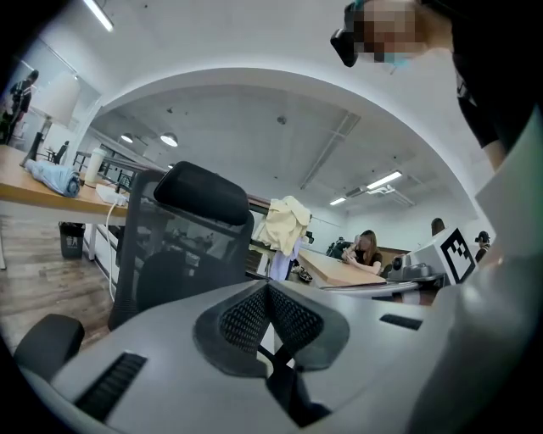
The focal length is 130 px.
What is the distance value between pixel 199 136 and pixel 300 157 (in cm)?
367.8

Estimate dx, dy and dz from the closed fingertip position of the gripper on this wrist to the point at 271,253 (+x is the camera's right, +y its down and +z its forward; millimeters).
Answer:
(0, 142, 564)

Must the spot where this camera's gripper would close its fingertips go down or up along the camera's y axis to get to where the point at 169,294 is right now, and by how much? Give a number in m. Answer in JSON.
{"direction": "down", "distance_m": 0.178}

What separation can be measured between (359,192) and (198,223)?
4.574m

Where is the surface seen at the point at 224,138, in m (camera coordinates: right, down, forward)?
(-1.533, -2.702, 3.823)

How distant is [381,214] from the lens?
13.433 ft

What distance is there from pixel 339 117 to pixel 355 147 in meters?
0.965

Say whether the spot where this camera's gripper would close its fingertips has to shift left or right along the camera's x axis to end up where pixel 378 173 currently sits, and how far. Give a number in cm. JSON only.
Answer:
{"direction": "right", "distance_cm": 330.0}

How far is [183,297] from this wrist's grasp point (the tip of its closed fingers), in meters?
0.400

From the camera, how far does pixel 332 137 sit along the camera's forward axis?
2.673 metres

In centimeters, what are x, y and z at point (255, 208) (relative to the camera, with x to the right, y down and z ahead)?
(-7.4, -4.7, 68.5)

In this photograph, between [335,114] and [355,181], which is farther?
[355,181]

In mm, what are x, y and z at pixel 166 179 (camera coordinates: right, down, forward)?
(-317, -119, 325)

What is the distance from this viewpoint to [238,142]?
3.937 metres

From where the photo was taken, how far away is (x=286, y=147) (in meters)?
3.650

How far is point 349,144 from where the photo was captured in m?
2.655

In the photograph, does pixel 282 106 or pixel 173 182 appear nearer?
pixel 173 182

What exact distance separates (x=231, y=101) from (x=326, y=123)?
7.578 ft

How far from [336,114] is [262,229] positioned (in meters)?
3.022

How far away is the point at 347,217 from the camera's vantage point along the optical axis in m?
6.026

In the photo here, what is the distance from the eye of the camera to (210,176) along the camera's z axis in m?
0.460

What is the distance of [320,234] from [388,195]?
11.298ft

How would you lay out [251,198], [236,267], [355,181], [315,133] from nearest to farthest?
1. [236,267]
2. [251,198]
3. [315,133]
4. [355,181]

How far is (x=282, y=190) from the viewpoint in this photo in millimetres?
5821

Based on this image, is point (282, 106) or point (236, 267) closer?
point (236, 267)

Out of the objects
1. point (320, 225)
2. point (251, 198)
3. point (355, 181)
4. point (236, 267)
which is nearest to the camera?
point (236, 267)

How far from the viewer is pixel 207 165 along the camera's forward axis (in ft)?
18.599
